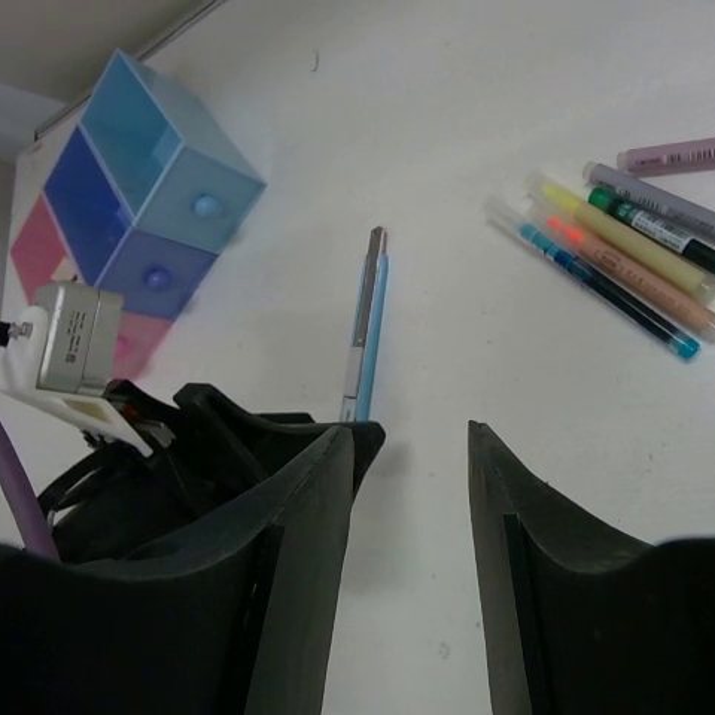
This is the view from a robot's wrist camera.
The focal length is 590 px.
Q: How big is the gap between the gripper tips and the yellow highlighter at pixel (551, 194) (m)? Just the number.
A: 0.214
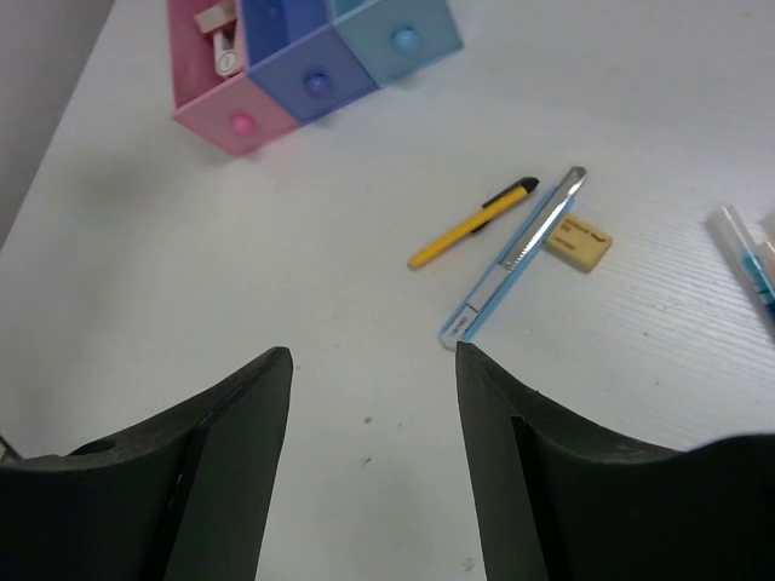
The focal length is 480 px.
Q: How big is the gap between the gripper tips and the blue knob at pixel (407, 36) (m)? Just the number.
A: 0.273
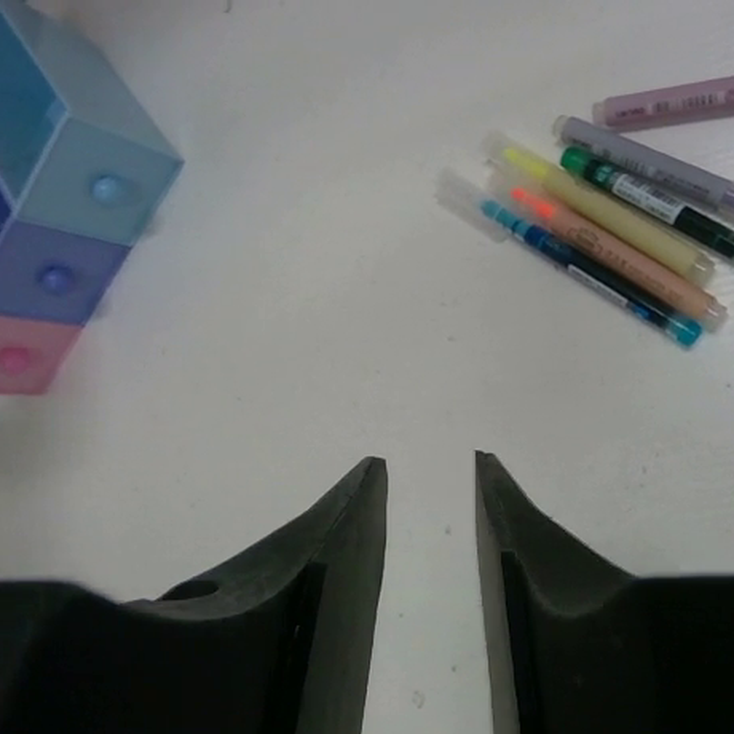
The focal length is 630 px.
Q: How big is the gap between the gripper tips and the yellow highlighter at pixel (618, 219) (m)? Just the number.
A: 0.154
